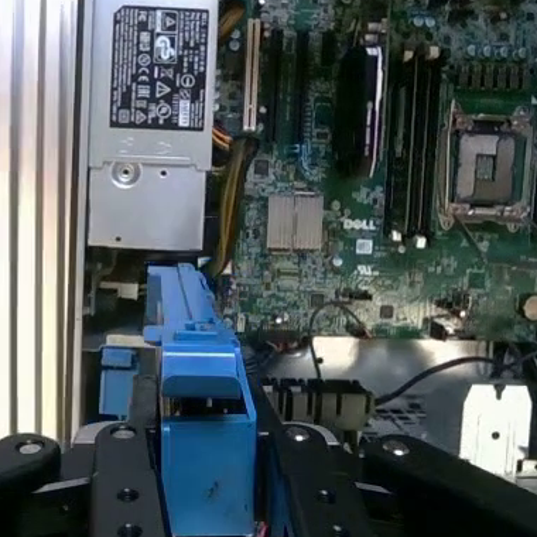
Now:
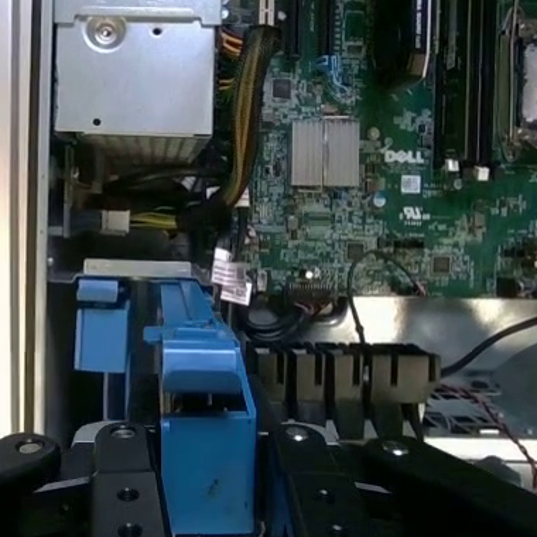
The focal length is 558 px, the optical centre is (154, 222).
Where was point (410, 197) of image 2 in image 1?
[363, 257]
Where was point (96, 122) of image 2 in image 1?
[118, 239]
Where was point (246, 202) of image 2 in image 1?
[229, 270]
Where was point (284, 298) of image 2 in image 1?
[259, 338]
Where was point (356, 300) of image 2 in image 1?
[316, 340]
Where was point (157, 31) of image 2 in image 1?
[163, 173]
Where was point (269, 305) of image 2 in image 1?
[247, 342]
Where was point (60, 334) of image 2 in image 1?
[87, 384]
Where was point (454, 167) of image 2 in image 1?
[397, 237]
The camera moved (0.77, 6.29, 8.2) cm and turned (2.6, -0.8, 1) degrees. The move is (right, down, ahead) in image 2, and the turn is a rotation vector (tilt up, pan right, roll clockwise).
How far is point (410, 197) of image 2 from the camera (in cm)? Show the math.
Match in image 1: (363, 257)
Lens distortion: small
Without the rotation = (363, 257) rotated by (-2.6, 0.8, -1) degrees = (374, 279)
Disparity in y = 279 - 197 = 82 px
Pixels from centre = 279 - 222 = 57 px
Depth = (focal length * move down - pixels from centre * move ahead) / disparity = (558 * 6.29 - 57 * 8.2) / 82 = (3509.82 - 467.4) / 82 = 3042.42 / 82 = 37.1 cm
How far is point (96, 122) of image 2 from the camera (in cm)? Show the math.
Match in image 1: (118, 239)
Lens distortion: small
Without the rotation = (118, 239) rotated by (-2.6, 0.8, -1) degrees = (126, 265)
Disparity in y = 265 - 122 = 143 px
Pixels from centre = 265 - 222 = 43 px
Depth = (focal length * move down - pixels from centre * move ahead) / disparity = (558 * 6.29 - 43 * 8.2) / 143 = (3509.82 - 352.6) / 143 = 3157.22 / 143 = 22.1 cm
